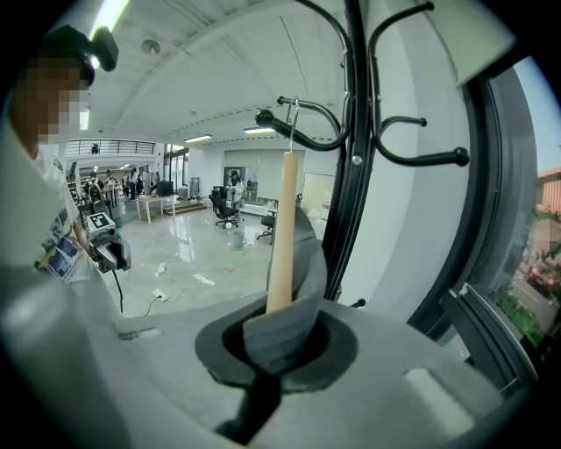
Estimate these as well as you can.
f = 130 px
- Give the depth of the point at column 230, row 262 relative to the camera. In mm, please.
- 2077 millimetres
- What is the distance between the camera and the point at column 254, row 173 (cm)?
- 443.4 centimetres
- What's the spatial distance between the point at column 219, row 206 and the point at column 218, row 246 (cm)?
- 124.0 centimetres
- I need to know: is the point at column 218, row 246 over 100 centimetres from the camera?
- Yes
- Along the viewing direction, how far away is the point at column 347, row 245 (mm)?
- 182 millimetres
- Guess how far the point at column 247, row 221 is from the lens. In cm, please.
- 422.2 centimetres
